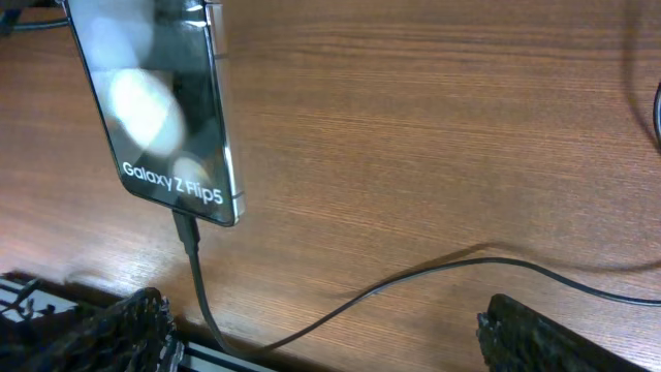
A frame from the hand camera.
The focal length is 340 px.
The z-distance from the camera to the surface at (104, 329) is 0.070 metres.
The z-distance from the camera to the surface at (459, 18) is 0.328 metres.
The z-distance from the camera to the surface at (518, 317) is 0.079 metres.
The z-distance from the camera to the surface at (457, 136) is 0.315 metres.
The z-distance from the camera to the surface at (562, 255) is 0.278 metres.
The z-distance from the camera to the surface at (577, 116) is 0.286 metres.
